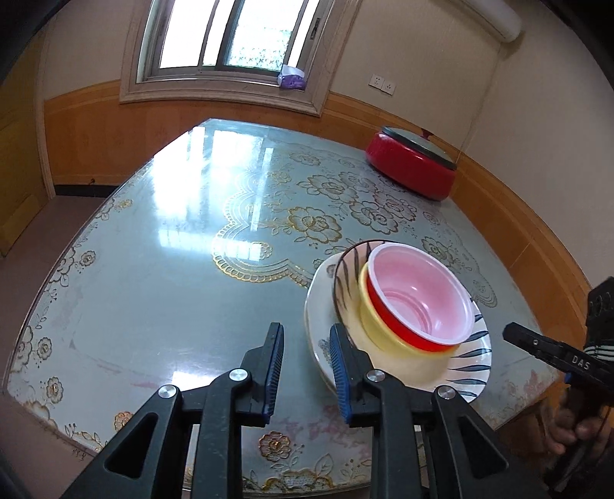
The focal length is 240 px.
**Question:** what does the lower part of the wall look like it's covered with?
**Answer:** It looks like brown wood paneling.

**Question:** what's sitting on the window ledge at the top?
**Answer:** a small purple packet

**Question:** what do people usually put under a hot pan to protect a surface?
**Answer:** a trivet

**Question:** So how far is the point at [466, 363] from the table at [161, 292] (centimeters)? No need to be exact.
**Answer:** 33 centimeters

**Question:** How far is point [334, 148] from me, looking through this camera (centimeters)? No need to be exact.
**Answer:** 78 centimeters

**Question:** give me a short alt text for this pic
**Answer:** Nested bowls on a floral-patterned table

